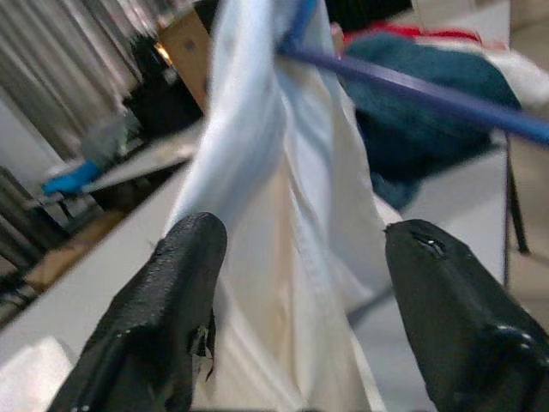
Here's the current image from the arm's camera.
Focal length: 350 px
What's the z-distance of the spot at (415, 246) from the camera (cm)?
8.2 centimeters.

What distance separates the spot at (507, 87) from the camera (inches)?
It's roughly 12.5 inches from the lens.

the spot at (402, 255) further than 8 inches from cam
No

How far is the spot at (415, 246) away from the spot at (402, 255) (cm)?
Approximately 0.7 centimeters.

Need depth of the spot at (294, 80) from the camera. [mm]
Roughly 138 millimeters.

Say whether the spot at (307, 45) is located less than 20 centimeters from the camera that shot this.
Yes

